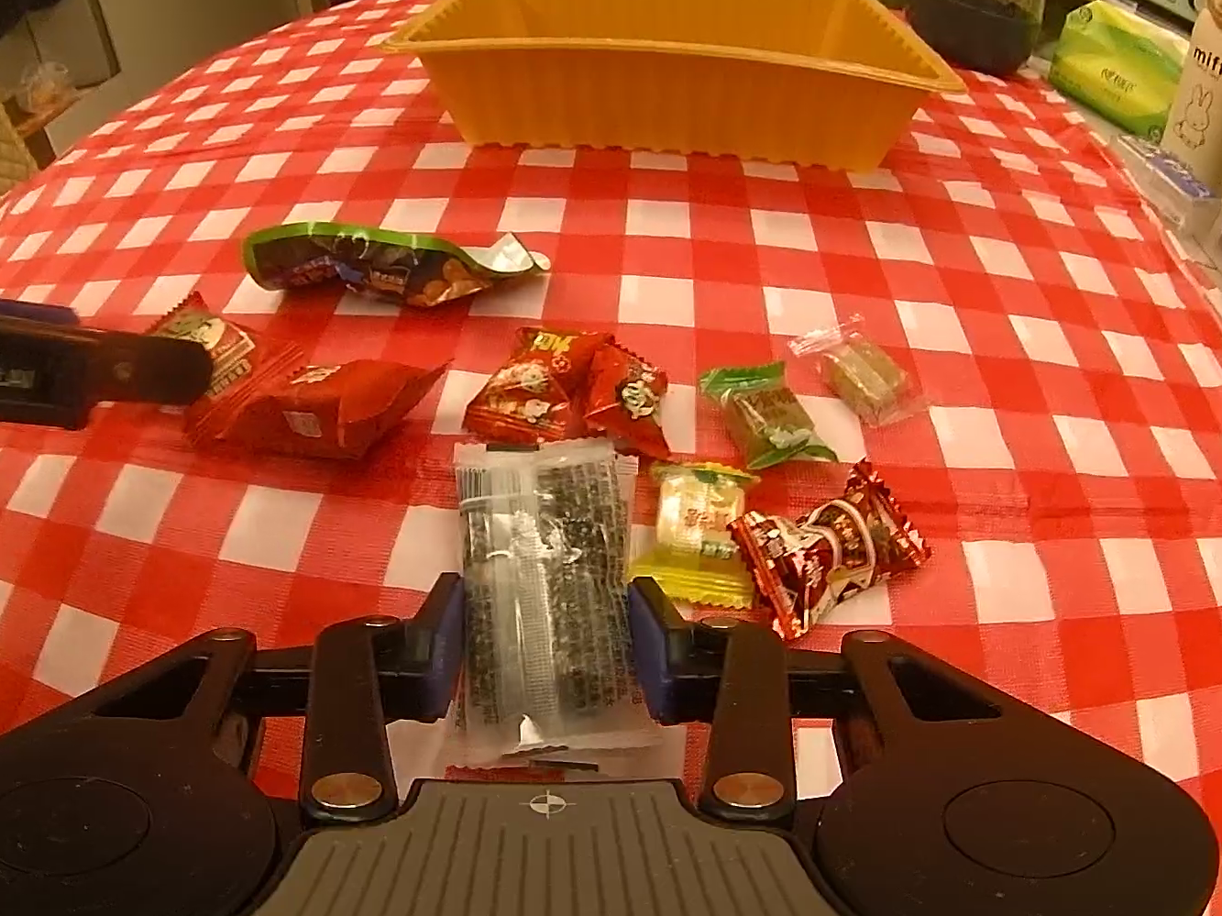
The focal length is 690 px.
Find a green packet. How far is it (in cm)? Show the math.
Position in the image: (418, 267)
Edges: (394, 296), (398, 232)
Apparent size = √((398 - 394)² + (296 - 232)²) = 64 px
Actual size ≈ 2.4 cm
Depth = focal length × actual size / apparent size = 690 × 2.4 / 64 = 25.9 cm
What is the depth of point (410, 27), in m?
0.301
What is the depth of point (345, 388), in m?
0.189
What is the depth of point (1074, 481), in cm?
18.4
